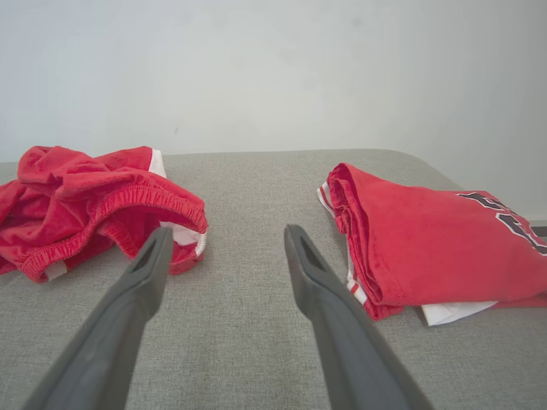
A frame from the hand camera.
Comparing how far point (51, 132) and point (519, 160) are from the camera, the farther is point (519, 160).
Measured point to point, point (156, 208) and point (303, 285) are 16.1 cm apart.
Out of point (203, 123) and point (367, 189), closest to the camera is point (367, 189).
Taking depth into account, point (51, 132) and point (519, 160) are 114.0 cm apart.
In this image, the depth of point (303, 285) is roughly 8.7 cm.
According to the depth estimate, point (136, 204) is 19.7 cm from the camera.
